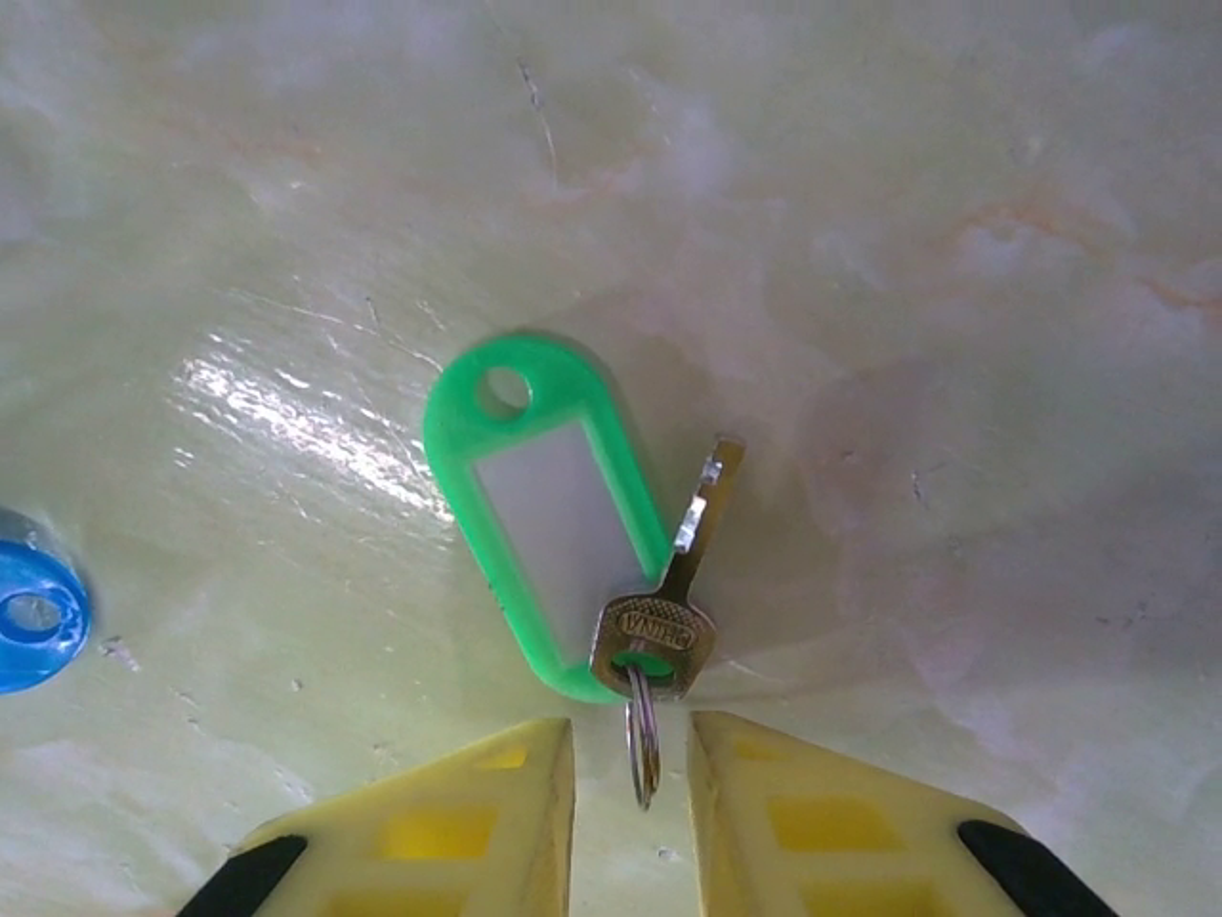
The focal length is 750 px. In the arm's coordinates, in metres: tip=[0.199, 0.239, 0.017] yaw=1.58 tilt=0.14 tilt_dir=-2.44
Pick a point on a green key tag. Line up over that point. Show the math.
Green key tag: at (537, 472)
Spot straight below the gripper: (632, 727)
Gap right in the picture ≈ -0.011 m
Gap up in the picture ≈ 0.034 m
Picture right, in the arm's axes = (cos(yaw), sin(yaw)) = (cos(1.58), sin(1.58)) = (-0.009, 1.000)
Picture up, in the arm's axes = (-sin(yaw), cos(yaw)) = (-1.000, -0.009)
Move = gap right × picture right + gap up × picture up = -0.011 × (-0.009, 1.000) + 0.034 × (-1.000, -0.009) = (-0.034, -0.011) m
New position = tip + move = (0.199, 0.239) + (-0.034, -0.011) = (0.165, 0.228) m
Distance to move = √((-0.034)² + (-0.011)²) = 0.036 m
Lined up to begin with (within 0.02 m)? 0.036 ≥ 0.02, so no
